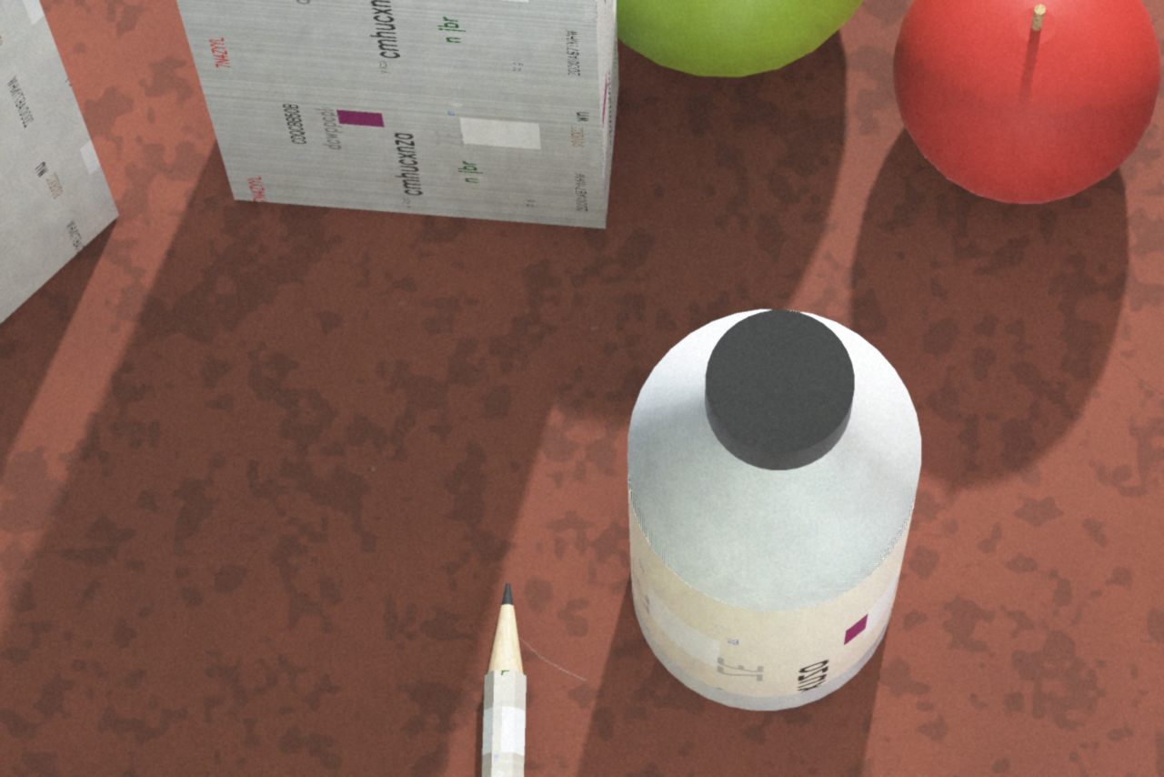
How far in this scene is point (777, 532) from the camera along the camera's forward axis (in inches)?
35.44

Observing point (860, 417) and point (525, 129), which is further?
point (525, 129)

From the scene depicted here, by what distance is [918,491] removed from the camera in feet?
3.40

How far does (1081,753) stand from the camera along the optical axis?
3.341 ft

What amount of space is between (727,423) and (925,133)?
175 millimetres

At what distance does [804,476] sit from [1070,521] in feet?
0.53

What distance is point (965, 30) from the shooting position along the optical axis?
1012 mm

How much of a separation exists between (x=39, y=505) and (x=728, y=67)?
0.637ft

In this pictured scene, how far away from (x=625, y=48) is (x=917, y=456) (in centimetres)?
19.0

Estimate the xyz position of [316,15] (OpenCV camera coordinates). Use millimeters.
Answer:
(-57, -80, 937)

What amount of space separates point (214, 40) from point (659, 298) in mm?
148

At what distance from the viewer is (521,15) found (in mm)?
926

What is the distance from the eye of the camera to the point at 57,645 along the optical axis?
1.03 meters

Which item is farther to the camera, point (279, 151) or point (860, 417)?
point (279, 151)

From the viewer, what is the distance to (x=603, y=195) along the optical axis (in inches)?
40.67

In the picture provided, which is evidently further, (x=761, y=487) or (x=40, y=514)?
(x=40, y=514)

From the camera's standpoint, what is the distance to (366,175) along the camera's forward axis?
1.03 metres

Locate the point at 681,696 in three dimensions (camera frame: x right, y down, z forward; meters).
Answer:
(0.023, 0.072, 1.024)

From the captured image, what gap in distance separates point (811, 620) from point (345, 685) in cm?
13.7

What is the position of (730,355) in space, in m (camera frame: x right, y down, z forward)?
(0.030, -0.007, 0.875)

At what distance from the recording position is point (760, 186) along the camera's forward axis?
3.477ft
